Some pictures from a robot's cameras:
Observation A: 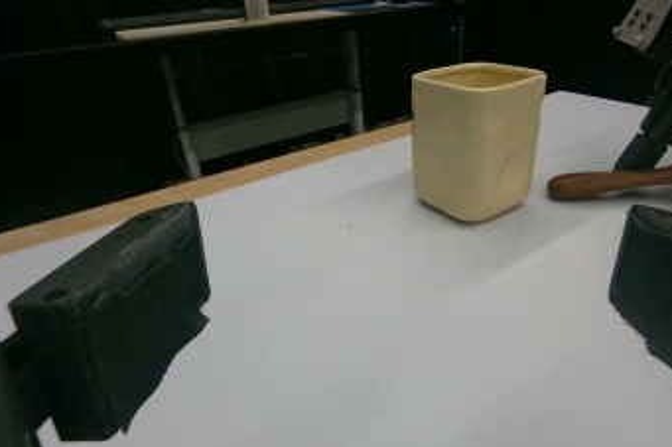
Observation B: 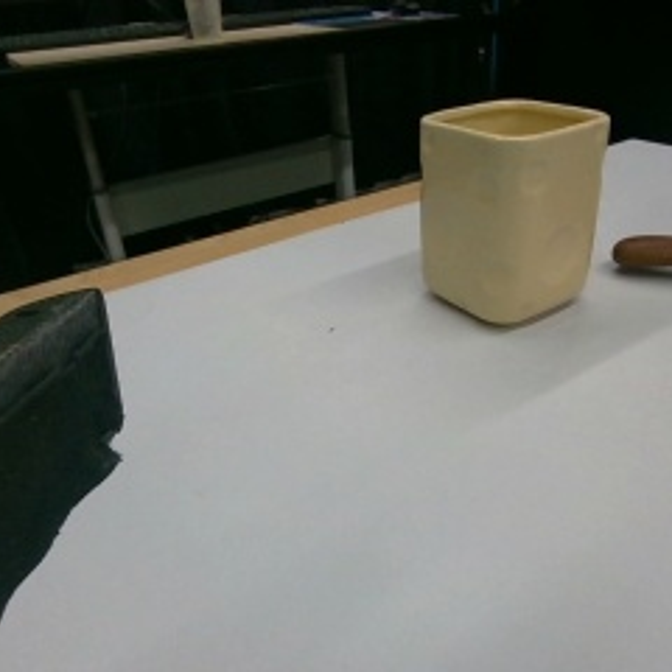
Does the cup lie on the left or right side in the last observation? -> right
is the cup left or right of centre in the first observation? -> right
